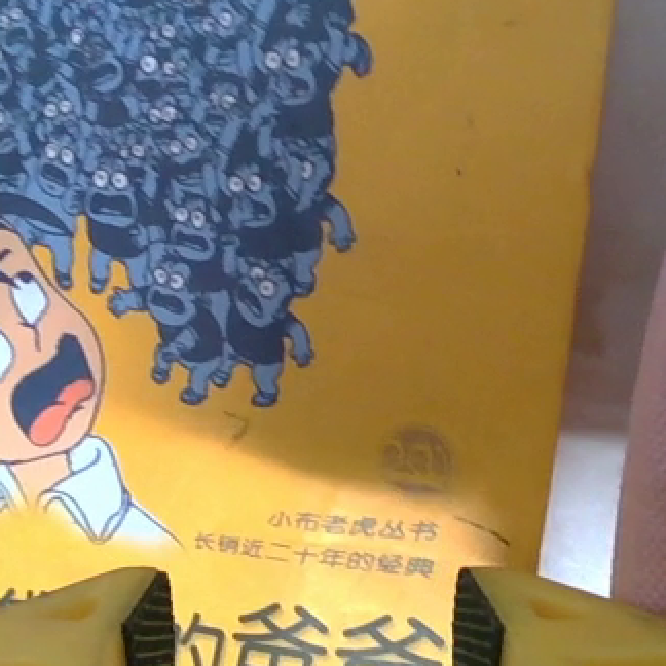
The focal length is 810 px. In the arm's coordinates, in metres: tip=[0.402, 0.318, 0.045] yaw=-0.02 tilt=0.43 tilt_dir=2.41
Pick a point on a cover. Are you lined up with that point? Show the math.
Cover: pixel (208, 173)
Spot straight below the gripper: (367, 527)
Error right in the picture ≈ -0.022 m
Error up in the picture ≈ 0.050 m
Picture right, in the arm's axes = (cos(yaw), sin(yaw)) = (cos(-0.02), sin(-0.02)) = (1.000, -0.020)
Picture up, in the arm's axes = (-sin(yaw), cos(yaw)) = (0.020, 1.000)
Move = error right × picture right + error up × picture up = -0.022 × (1.000, -0.020) + 0.050 × (0.020, 1.000) = (-0.021, 0.050) m
New position = tip + move = (0.402, 0.318) + (-0.021, 0.050) = (0.381, 0.368) m
Distance to move = √((-0.021)² + 0.050²) = 0.054 m
Lined up (within 0.02 m)? 0.054 ≥ 0.02, so no
